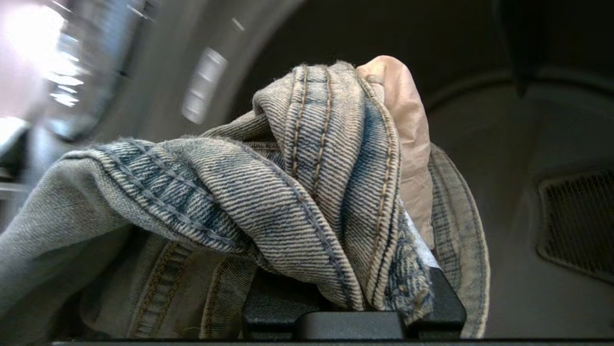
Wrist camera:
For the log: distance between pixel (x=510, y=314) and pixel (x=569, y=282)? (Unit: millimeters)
Approximately 133mm.

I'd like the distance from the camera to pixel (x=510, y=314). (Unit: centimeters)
Close to 64.3cm.

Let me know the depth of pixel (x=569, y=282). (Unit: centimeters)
I'd say 57.3cm.

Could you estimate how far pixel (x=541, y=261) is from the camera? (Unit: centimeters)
Estimated at 59.8cm.

